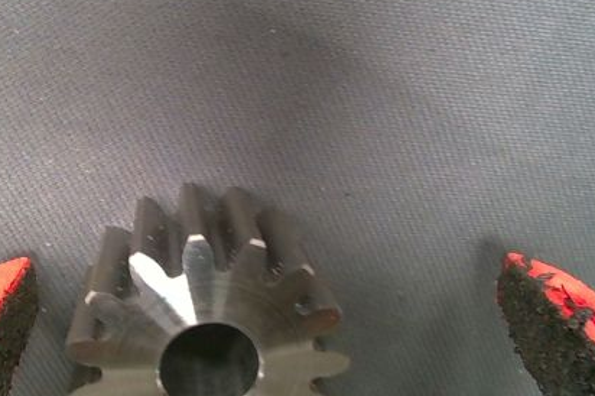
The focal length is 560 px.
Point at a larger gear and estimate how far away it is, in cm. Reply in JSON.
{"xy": [204, 308], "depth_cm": 8.1}
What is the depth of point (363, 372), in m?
0.119
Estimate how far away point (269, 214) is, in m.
0.104
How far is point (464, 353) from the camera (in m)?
0.121
